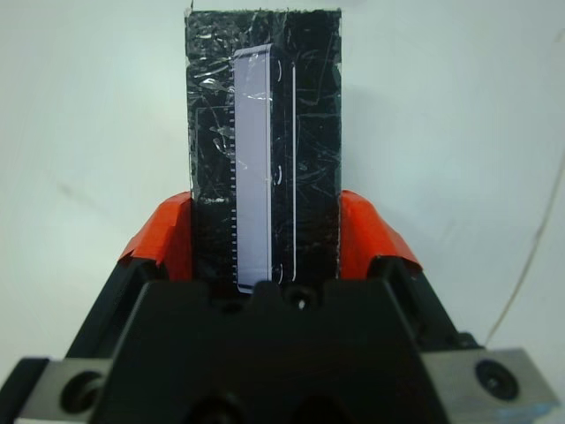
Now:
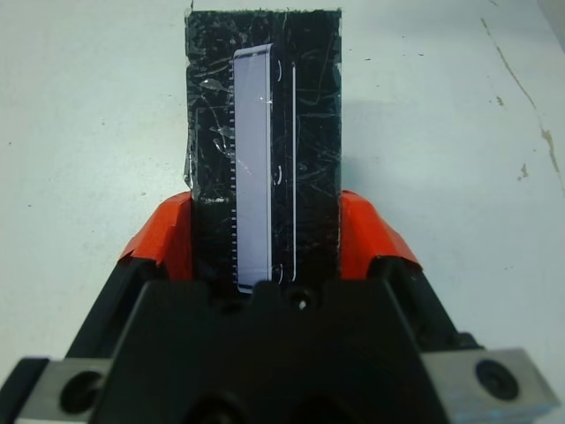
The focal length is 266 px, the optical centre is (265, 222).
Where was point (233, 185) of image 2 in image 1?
moved
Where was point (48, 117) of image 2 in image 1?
out of view
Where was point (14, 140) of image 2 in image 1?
out of view
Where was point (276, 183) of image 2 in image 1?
moved
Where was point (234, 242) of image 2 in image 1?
moved
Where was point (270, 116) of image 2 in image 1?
moved
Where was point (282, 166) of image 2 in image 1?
moved
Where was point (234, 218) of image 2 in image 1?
moved
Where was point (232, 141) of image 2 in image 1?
moved
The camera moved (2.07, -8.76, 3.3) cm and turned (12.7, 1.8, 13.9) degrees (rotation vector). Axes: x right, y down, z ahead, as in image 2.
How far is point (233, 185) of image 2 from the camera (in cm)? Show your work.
Same point in image 1: it moved, so can't triangulate
Depth ≈ 10.8 cm
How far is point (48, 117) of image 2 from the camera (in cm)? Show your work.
Same point in image 1: out of view, so can't triangulate
Depth ≈ 18.3 cm
